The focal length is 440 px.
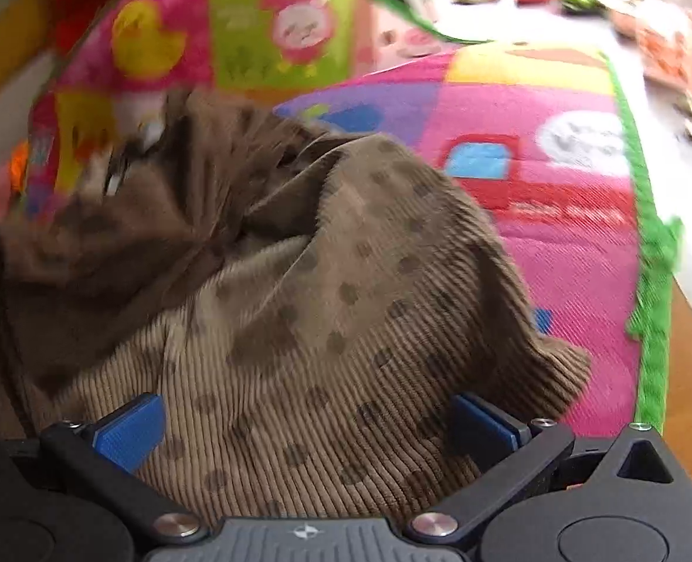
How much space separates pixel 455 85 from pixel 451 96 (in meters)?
0.02

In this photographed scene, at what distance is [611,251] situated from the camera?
0.18 meters

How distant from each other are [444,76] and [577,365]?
290mm

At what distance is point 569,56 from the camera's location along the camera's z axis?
32.2 centimetres

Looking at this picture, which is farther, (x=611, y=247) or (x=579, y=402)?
(x=611, y=247)

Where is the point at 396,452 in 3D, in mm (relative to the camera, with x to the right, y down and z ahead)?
(18, 57, 137)

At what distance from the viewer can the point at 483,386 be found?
5.12 inches

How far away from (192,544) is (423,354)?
0.375ft

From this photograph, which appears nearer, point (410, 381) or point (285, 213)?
point (410, 381)

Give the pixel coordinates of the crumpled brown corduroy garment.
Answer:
(301, 307)

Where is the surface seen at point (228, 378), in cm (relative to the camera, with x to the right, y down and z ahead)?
(-4.8, 4.0, 17.2)

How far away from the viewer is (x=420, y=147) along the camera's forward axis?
0.28 meters

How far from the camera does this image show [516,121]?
265 millimetres

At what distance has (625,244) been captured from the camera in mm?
178

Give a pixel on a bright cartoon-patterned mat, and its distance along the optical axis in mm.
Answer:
[565, 179], 219 mm

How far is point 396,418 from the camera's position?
5.75 inches

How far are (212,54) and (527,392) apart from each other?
1.859ft

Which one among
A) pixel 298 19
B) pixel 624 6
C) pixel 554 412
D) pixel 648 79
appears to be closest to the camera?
pixel 554 412

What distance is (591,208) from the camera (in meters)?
0.20
